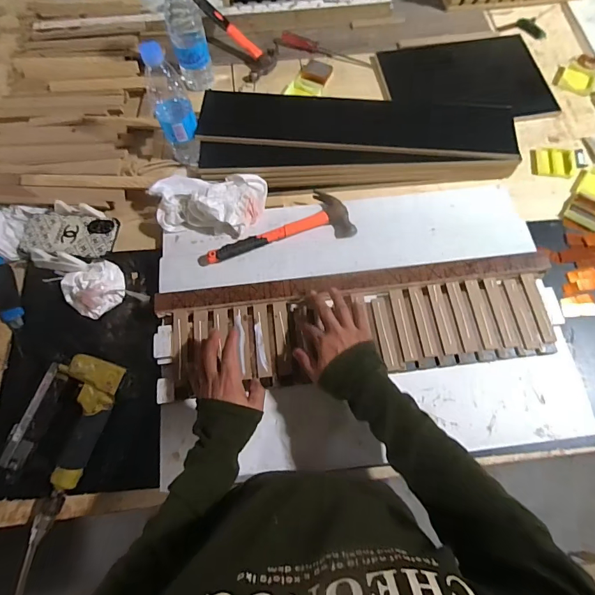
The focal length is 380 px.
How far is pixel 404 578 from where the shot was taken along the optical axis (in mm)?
258

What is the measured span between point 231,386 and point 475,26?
97.0cm

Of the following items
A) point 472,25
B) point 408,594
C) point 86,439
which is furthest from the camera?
point 472,25

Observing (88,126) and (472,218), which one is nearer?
(472,218)

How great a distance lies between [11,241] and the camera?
2.113 feet

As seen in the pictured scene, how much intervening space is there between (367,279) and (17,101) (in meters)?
0.771

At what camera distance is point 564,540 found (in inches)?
49.61

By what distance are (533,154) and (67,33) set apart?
97.6 cm

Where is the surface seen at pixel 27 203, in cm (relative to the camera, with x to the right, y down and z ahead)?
(-46.7, -16.4, 65.4)

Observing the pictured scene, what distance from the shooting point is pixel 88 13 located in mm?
790

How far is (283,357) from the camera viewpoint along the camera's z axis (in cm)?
57.3

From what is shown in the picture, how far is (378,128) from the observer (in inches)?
30.26

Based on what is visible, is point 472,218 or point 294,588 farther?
point 472,218

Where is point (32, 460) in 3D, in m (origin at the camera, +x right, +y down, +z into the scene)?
(-0.366, 0.224, 0.542)

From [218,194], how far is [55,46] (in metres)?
0.524

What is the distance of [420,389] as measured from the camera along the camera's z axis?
58.5cm

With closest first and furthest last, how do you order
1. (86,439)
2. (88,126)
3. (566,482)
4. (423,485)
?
1. (423,485)
2. (86,439)
3. (88,126)
4. (566,482)

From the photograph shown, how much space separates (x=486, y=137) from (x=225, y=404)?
2.179 ft

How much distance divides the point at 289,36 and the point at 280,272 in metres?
0.556

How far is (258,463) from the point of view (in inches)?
21.41

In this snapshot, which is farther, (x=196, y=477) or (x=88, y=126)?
(x=88, y=126)

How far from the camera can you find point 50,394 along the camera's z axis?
0.561 m

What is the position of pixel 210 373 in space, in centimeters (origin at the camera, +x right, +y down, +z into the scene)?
(-11.0, 9.6, 49.2)
